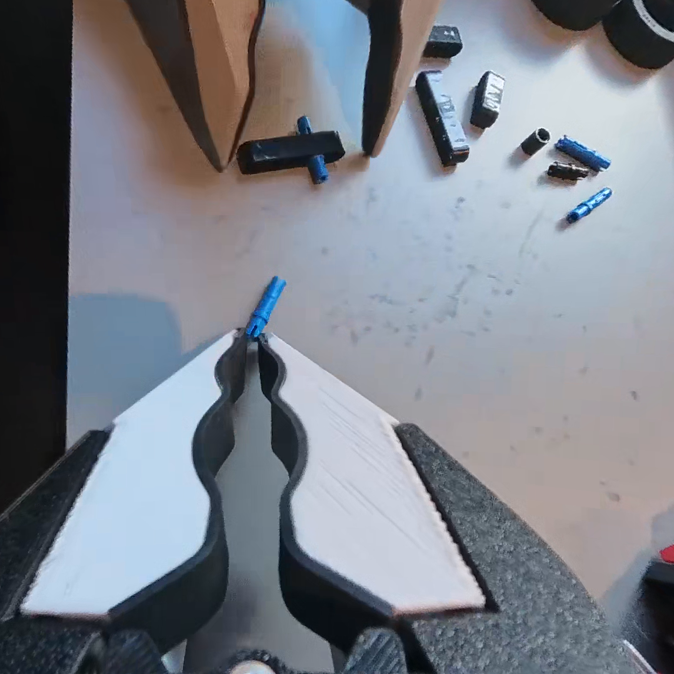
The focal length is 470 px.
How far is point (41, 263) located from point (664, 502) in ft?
0.919

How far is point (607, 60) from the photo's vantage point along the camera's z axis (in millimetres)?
264

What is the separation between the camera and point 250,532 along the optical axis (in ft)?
0.444

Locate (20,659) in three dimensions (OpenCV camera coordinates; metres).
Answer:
(-0.039, 0.039, 0.048)

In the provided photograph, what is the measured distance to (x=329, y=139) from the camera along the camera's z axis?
0.182 m

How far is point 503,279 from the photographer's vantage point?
0.664 ft

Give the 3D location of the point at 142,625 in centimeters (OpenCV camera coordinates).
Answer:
(-2.7, 3.9, 5.7)

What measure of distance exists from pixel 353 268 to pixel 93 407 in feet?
0.331

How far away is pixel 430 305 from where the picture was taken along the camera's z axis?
18.6cm

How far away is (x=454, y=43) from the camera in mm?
218

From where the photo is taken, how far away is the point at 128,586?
0.190 feet

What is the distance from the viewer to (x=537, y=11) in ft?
0.840

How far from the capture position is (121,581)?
59 mm

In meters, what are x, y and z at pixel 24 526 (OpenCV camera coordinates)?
(-0.049, 0.030, 0.064)
